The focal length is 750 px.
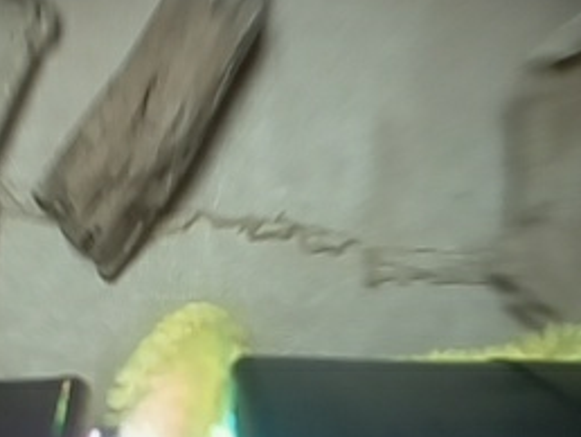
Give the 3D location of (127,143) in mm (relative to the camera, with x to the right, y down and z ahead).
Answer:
(-29, -13, 133)

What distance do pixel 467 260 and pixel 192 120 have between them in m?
0.057

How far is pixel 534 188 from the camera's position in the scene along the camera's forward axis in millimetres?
146

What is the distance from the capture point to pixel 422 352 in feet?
0.471

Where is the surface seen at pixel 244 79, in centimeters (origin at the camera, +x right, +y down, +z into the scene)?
(-0.9, -2.8, 15.1)

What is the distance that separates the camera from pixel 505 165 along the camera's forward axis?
150mm

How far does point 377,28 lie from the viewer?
15.4cm

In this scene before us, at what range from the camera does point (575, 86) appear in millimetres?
149

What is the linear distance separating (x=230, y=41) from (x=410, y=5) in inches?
1.48

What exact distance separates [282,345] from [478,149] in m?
0.053

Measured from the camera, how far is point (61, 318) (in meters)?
0.138

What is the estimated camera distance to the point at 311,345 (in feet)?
0.467

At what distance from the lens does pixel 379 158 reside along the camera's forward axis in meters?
0.150

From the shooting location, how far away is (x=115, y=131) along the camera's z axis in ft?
0.436

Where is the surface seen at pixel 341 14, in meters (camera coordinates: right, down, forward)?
(0.011, -0.041, 0.154)
